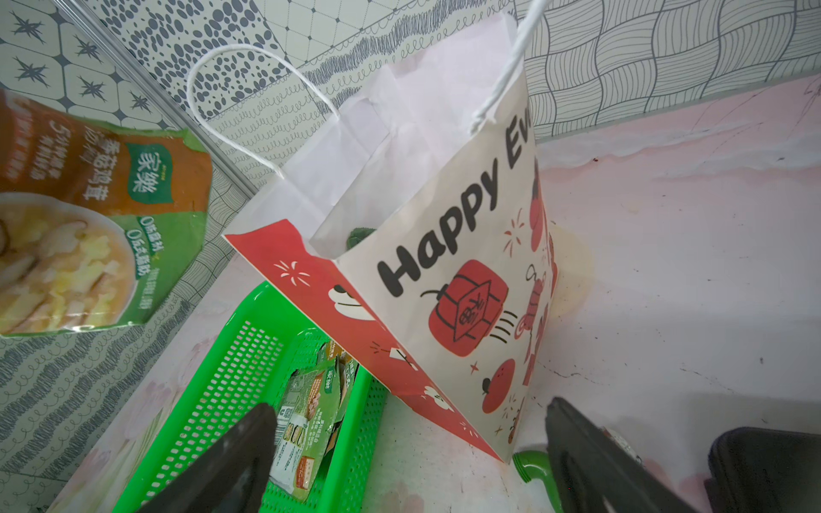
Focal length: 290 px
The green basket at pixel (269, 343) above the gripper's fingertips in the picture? Yes.
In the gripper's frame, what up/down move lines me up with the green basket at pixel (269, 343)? Move the gripper 229 millimetres down.
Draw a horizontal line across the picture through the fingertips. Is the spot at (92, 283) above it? Yes.
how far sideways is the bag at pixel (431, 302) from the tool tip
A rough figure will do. 11 millimetres right.
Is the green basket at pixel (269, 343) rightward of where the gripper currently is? no
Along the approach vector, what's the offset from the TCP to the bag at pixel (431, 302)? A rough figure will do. 47 millimetres more.
